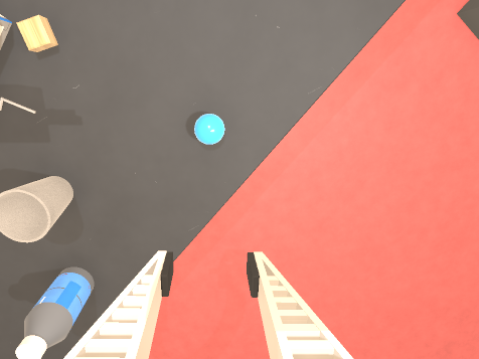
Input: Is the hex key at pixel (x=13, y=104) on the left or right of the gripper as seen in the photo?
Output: left
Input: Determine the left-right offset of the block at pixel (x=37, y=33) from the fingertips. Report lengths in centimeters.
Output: left by 20.4 cm
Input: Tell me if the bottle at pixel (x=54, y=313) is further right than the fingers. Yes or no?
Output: no
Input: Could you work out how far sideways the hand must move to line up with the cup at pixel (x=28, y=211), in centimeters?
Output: left by 24.6 cm
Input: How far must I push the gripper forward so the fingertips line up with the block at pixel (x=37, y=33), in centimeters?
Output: 28.7 cm
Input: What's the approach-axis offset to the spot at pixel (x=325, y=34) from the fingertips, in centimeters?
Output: 31.5 cm
